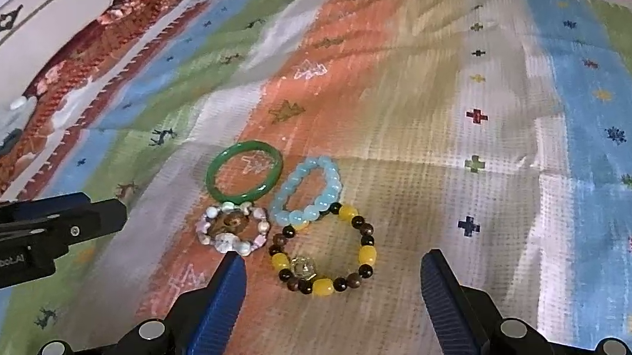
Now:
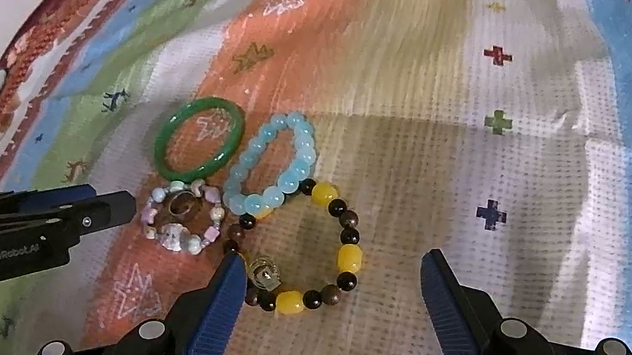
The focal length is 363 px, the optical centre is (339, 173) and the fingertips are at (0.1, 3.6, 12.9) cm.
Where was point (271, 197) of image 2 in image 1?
[310, 213]
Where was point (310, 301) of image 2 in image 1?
[338, 285]
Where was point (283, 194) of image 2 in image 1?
[318, 211]
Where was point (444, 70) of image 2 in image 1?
[436, 127]
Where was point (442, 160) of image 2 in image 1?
[434, 190]
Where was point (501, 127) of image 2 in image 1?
[476, 167]
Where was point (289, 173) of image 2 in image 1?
[323, 197]
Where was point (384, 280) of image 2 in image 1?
[392, 271]
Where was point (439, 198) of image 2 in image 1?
[432, 215]
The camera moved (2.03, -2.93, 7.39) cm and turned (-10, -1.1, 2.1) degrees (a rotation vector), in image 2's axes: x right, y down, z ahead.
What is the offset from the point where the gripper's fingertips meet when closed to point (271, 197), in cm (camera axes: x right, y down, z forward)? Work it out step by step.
In image 1: (310, 213)
Lens distortion: small
Without the rotation = (310, 213) rotated by (10, 1.1, -2.1) degrees = (317, 150)
Shift in y = 150 - 197 = -47 px
Pixels from centre = 150 - 173 = -23 px
Depth = (focal length * move down - pixels from centre * move ahead) / shift = (363 * (-2.93) - (-23) * 7.39) / (-47) = (-1063.59 - (-169.97)) / (-47) = -893.62 / (-47) = 19.0 cm
Right of the camera = (x - centre x) * depth / focal length = (271 - 339) * 19.0 / 363 = -3.6 cm
Down from the camera = (y - centre y) * depth / focal length = (197 - 173) * 19.0 / 363 = 1.3 cm
Offset = (right, down, depth) - fingertips = (-3.6, 1.3, 19.0) - (0.1, 3.6, 12.9) = (-3.7, -2.3, 6.1) cm
Between the fingers? no
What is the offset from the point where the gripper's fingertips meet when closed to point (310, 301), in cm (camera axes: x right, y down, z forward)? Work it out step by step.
In image 1: (338, 285)
Lens distortion: small
Without the rotation = (338, 285) rotated by (10, 1.1, -2.1) degrees = (348, 218)
Shift in y = 218 - 301 = -83 px
Pixels from centre = 218 - 173 = 45 px
Depth = (focal length * move down - pixels from centre * move ahead) / shift = (363 * (-2.93) - 45 * 7.39) / (-83) = (-1063.59 - 332.55) / (-83) = -1396.14 / (-83) = 16.8 cm
Right of the camera ~ -1.4 cm
Down from the camera ~ 6.2 cm
Offset = (right, down, depth) - fingertips = (-1.4, 6.2, 16.8) - (0.1, 3.6, 12.9) = (-1.5, 2.6, 3.9) cm
Between the fingers? no
